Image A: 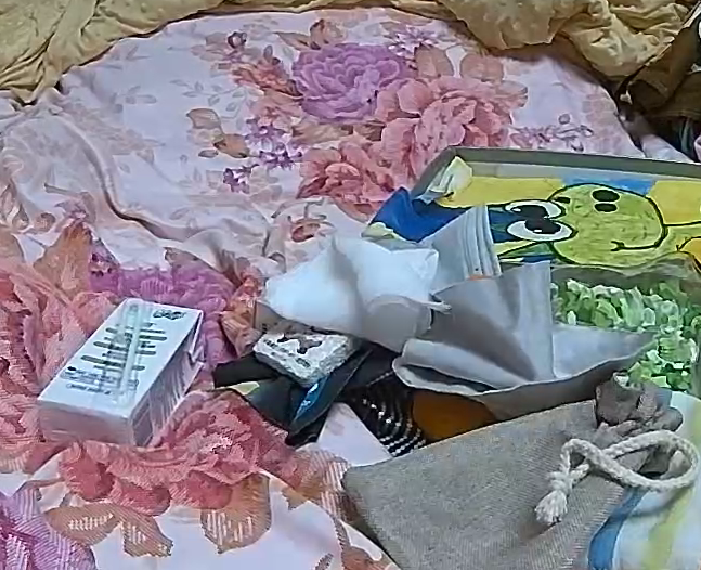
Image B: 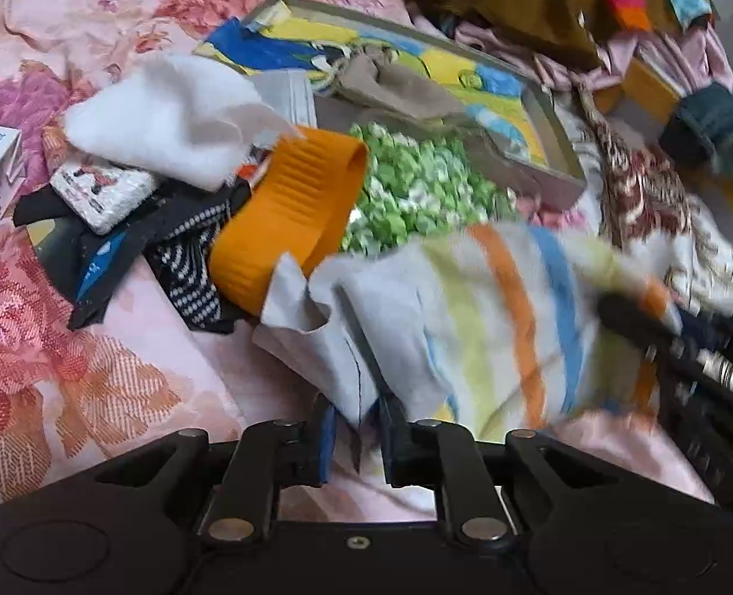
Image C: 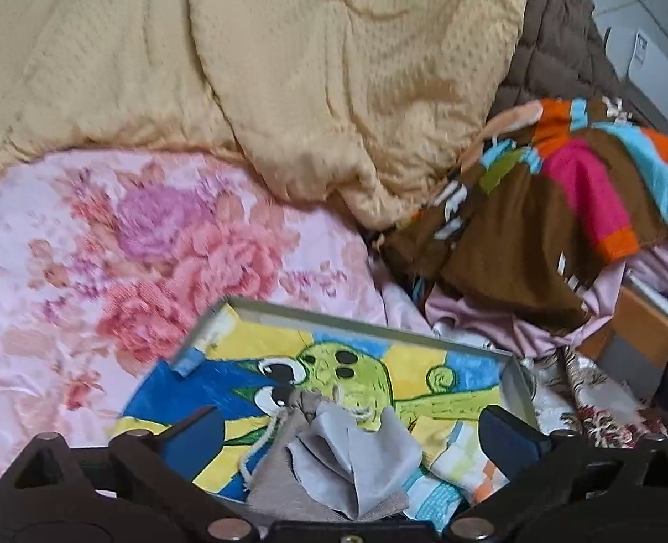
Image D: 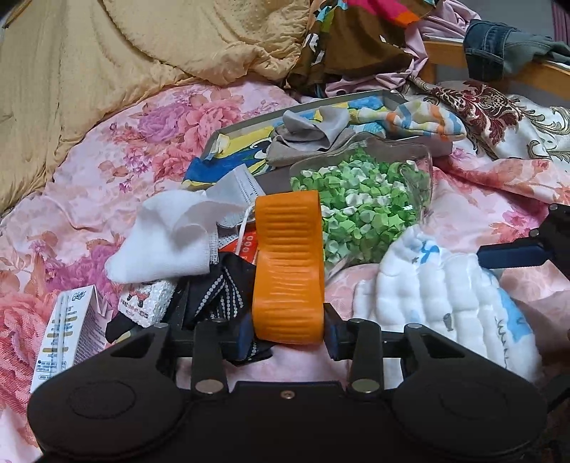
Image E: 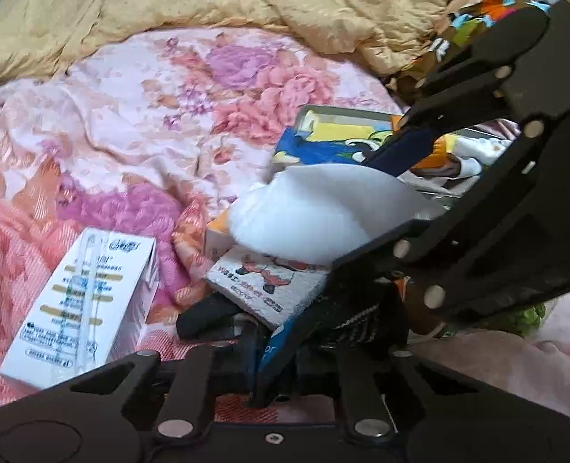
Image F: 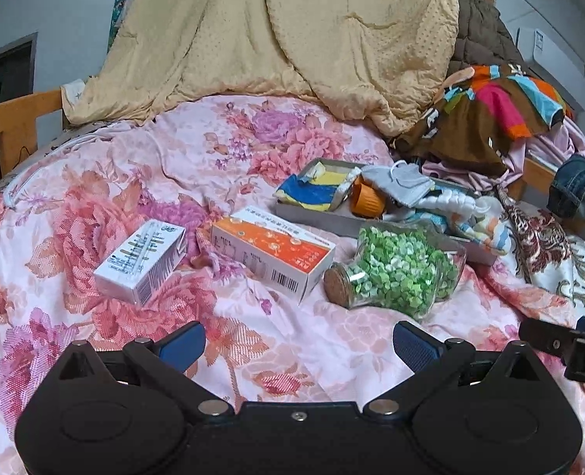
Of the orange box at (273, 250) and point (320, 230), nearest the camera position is the orange box at (273, 250).
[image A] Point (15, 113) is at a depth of 74.0 cm.
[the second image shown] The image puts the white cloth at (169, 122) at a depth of 16.5 cm.
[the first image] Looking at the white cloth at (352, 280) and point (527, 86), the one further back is point (527, 86).
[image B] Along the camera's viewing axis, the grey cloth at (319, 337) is 14.7 cm out.
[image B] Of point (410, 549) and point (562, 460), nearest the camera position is point (410, 549).
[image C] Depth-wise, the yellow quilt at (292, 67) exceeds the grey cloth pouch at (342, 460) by 48.4 cm.
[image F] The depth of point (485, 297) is 33.0 cm.
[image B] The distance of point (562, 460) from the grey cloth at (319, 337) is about 9.0 cm.
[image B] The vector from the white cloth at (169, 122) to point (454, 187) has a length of 18.5 cm.
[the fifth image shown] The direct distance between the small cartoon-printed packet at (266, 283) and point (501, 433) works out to 12.6 cm.
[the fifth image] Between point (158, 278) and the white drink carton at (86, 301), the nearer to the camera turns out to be the white drink carton at (86, 301).
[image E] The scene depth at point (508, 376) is 18.1 cm.
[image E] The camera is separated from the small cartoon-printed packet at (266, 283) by 16.1 cm.
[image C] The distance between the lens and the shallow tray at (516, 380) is 42.9 cm.
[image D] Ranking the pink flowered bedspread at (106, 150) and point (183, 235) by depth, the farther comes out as the pink flowered bedspread at (106, 150).
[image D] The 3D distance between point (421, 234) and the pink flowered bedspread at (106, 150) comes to 61.1 cm.
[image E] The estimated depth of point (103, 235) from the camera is 19.0 cm.
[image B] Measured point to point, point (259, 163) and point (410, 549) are 19.4 cm apart.
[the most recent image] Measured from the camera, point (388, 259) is 32.7 cm away.
